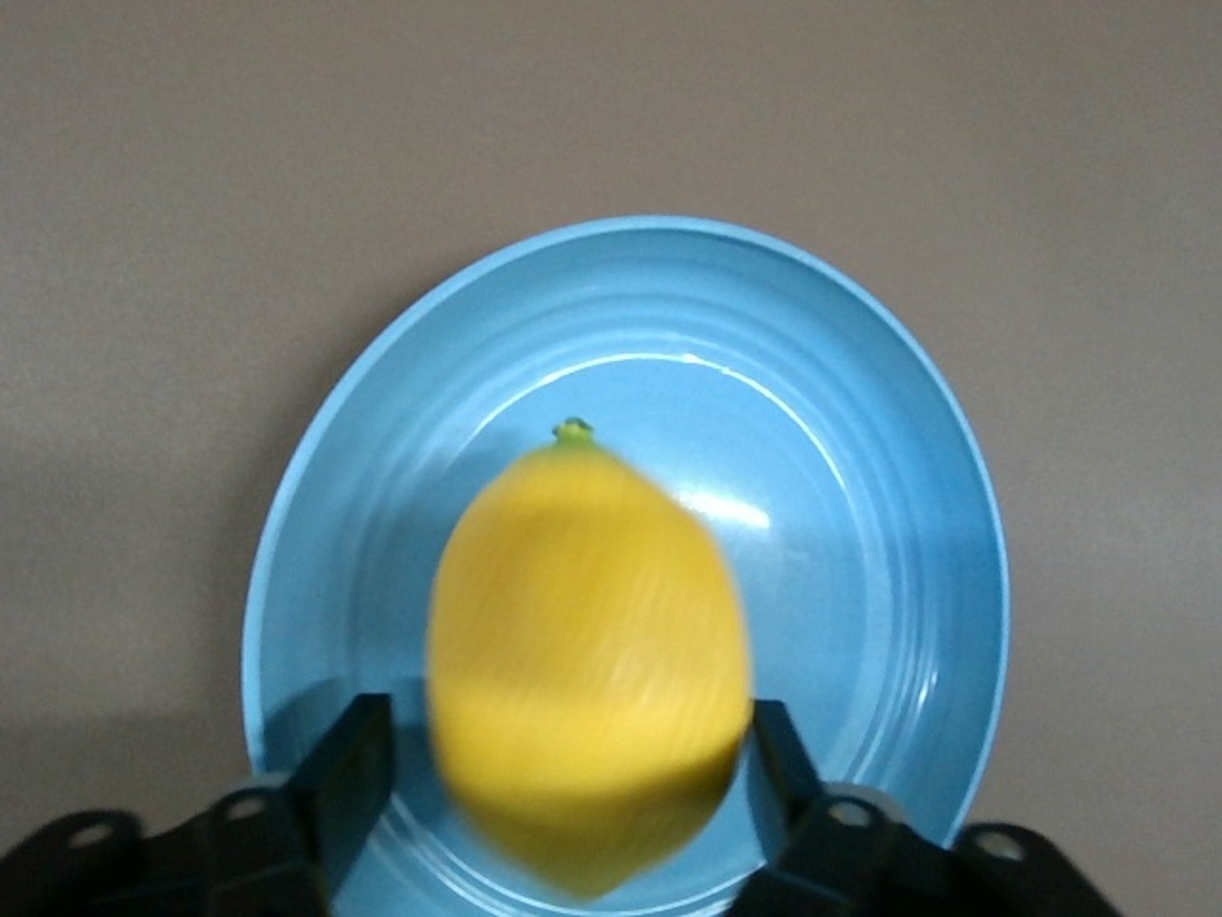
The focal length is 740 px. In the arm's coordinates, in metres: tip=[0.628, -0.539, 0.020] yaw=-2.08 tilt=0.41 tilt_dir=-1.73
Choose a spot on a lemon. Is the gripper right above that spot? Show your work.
Lemon: at (592, 658)
Spot straight below the gripper: (570, 746)
Error right in the image ~ -0.012 m (measured parallel to the ground, though from here the point appears right of the landing spot)
Error up in the image ~ 0.029 m
Image right, in the arm's axes = (cos(yaw), sin(yaw)) = (cos(-2.08), sin(-2.08)) = (-0.487, -0.873)
Image up, in the arm's axes = (-sin(yaw), cos(yaw)) = (0.873, -0.487)
Move = error right * image right + error up * image up = -0.012 * (-0.487, -0.873) + 0.029 * (0.873, -0.487) = (0.031, -0.004) m
New position = tip + move = (0.628, -0.539) + (0.031, -0.004) = (0.659, -0.543) m
Distance to move = sqrt(0.031**2 + (-0.004)**2) = 0.031 m
Lined up (within 0.02 m)? 0.031 >= 0.02, so no
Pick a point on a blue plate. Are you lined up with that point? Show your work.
Blue plate: at (728, 362)
Spot straight below the gripper: (570, 746)
Error right in the image ~ 0.048 m
Error up in the image ~ 0.091 m
Image right, in the arm's axes = (cos(yaw), sin(yaw)) = (cos(-2.08), sin(-2.08)) = (-0.487, -0.873)
Image up, in the arm's axes = (-sin(yaw), cos(yaw)) = (0.873, -0.487)
Move = error right * image right + error up * image up = 0.048 * (-0.487, -0.873) + 0.091 * (0.873, -0.487) = (0.056, -0.086) m
New position = tip + move = (0.628, -0.539) + (0.056, -0.086) = (0.684, -0.625) m
Distance to move = sqrt(0.056**2 + (-0.086)**2) = 0.103 m
Lined up (within 0.02 m)? 0.103 >= 0.02, so no
